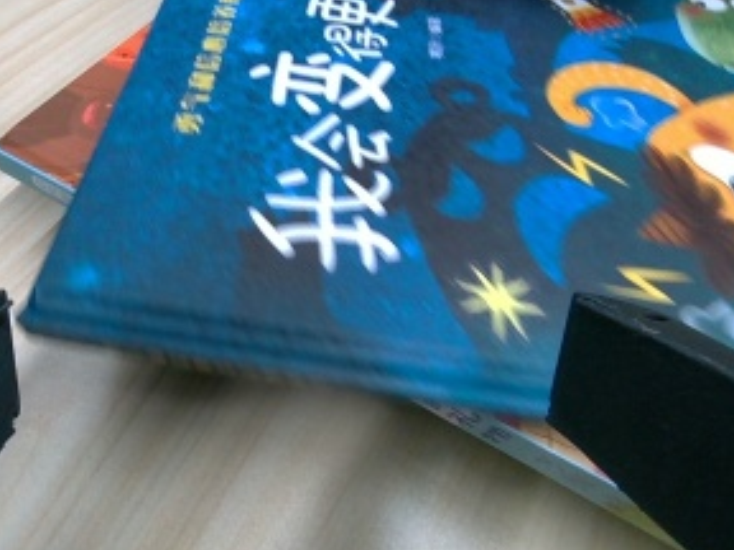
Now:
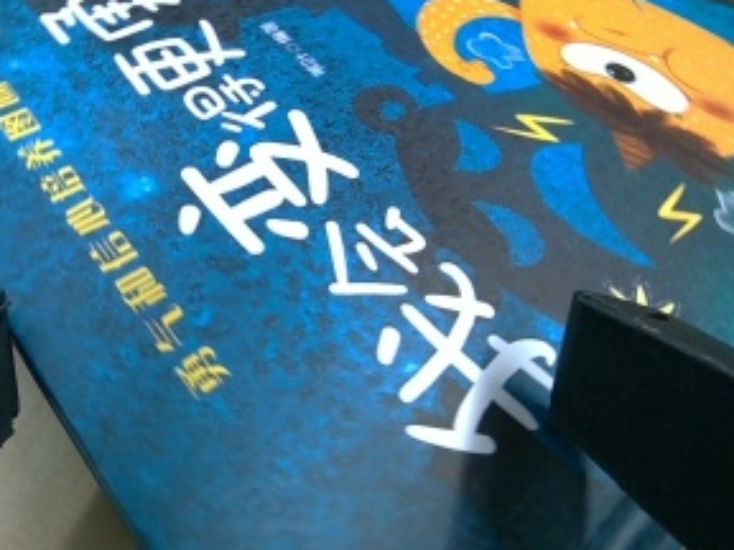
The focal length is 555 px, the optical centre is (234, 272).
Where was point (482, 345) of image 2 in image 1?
moved
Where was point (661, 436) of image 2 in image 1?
on the gripper
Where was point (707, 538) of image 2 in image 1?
on the gripper
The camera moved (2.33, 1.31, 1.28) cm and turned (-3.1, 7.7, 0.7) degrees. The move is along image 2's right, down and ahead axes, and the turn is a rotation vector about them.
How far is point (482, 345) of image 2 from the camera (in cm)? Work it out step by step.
In image 1: it moved, so can't triangulate
Estimated depth ≈ 9.5 cm
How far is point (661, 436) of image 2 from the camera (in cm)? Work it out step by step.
In image 1: it moves with the camera, so can't triangulate
Estimated depth ≈ 7.0 cm
